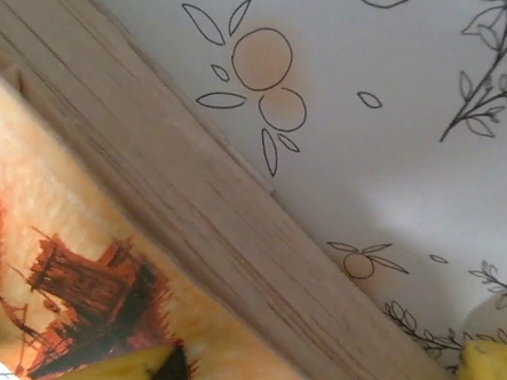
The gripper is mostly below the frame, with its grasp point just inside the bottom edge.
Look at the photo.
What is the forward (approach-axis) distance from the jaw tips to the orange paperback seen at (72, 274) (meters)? 0.007 meters
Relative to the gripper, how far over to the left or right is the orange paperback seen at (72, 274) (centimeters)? 5.1 centimeters to the left
